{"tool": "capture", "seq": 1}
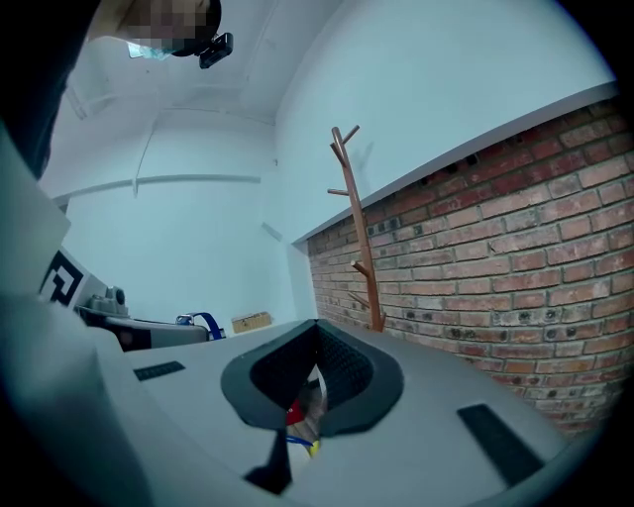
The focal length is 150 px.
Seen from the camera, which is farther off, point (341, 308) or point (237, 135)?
point (237, 135)
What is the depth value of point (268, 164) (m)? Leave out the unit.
1.40
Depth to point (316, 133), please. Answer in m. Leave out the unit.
0.80
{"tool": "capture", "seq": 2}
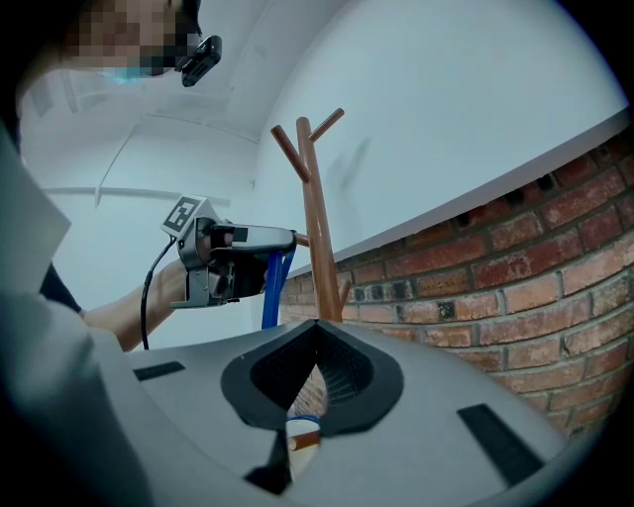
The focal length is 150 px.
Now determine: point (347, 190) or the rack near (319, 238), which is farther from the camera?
point (347, 190)
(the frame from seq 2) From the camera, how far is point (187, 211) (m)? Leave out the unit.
0.16
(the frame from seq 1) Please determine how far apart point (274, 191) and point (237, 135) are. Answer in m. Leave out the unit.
0.84
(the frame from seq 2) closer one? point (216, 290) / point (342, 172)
point (216, 290)
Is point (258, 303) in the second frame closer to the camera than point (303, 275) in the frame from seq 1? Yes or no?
Yes
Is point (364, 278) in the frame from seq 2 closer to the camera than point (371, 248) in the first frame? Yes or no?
Yes
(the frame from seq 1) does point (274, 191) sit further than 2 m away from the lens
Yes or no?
No
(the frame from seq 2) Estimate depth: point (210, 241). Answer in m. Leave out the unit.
0.17
